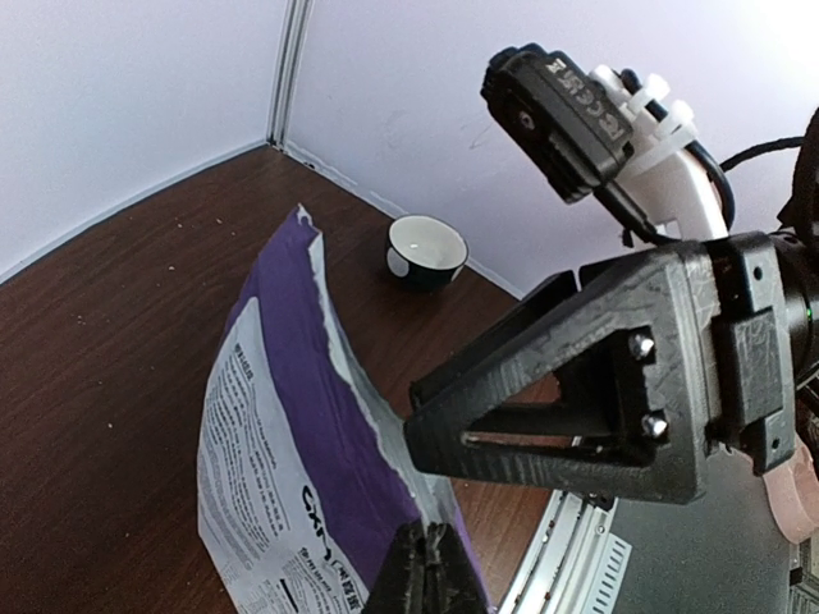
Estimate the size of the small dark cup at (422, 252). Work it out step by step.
Actual size ≈ 10.7 cm
Opposite edges: (388, 235), (460, 271)
Apparent size = √((460 - 388)² + (271 - 235)²) = 80 px
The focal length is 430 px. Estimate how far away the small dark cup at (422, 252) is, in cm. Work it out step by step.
Depth = focal length · actual size / apparent size = 430 · 10.7 / 80 = 57.5 cm
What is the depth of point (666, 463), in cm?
9.3
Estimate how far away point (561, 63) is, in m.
0.111
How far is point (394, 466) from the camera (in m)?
0.104
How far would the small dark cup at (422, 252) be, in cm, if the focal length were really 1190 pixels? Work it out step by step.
Depth = focal length · actual size / apparent size = 1190 · 10.7 / 80 = 159.2 cm
